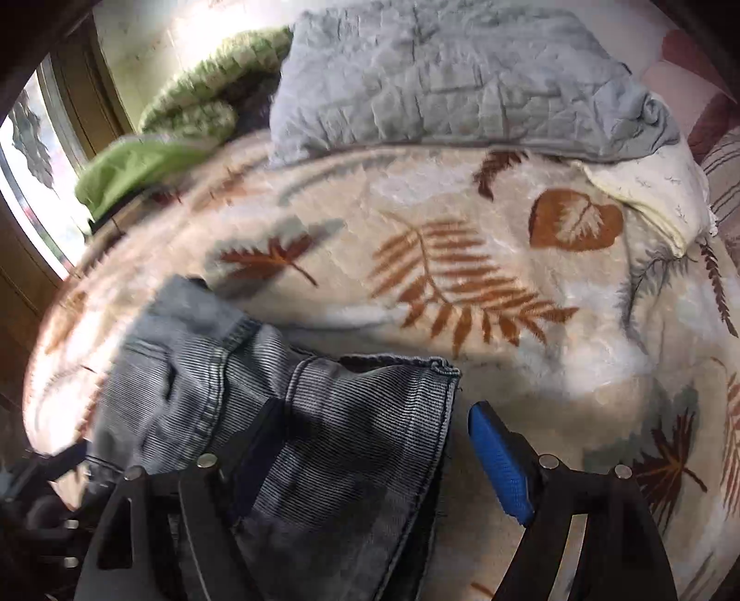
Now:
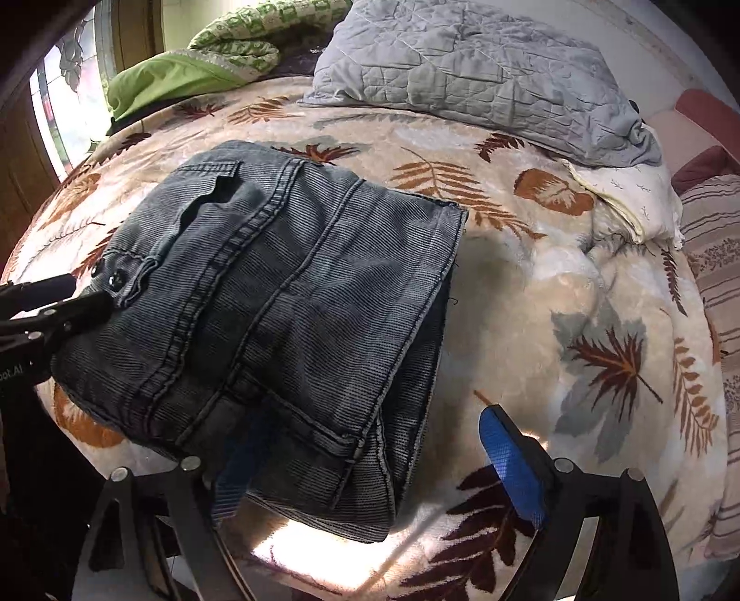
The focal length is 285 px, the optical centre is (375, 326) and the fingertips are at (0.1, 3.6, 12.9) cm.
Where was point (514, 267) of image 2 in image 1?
[537, 400]
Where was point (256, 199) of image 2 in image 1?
[189, 412]
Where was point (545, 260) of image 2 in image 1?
[578, 362]
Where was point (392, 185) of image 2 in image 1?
[371, 290]
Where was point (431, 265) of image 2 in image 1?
[405, 484]
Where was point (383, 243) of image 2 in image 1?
[343, 457]
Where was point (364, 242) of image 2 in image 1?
[320, 459]
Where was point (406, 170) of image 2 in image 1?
[388, 253]
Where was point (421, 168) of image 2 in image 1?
[406, 243]
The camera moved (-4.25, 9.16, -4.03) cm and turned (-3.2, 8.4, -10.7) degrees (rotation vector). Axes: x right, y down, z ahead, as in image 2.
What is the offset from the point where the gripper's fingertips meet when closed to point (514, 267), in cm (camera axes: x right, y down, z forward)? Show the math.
In image 1: (537, 400)
Lens distortion: too large to triangulate
Depth ~ 19.4 cm
Right of the camera ~ 10.5 cm
Down from the camera ~ -4.4 cm
From the fingertips = (right, down, depth) - fingertips = (10.5, -4.4, 19.4) - (0.1, 3.6, 12.9) = (10.4, -8.0, 6.5) cm
Would the fingertips close on that exact spot? no
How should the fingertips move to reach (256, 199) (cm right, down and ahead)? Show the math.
In image 1: (189, 412)
Lens distortion: too large to triangulate
Depth ~ 14.1 cm
Right of the camera ~ -6.8 cm
Down from the camera ~ -7.3 cm
From the fingertips = (right, down, depth) - fingertips = (-6.8, -7.3, 14.1) - (0.1, 3.6, 12.9) = (-6.9, -10.9, 1.2) cm
Would the fingertips close on that exact spot? no
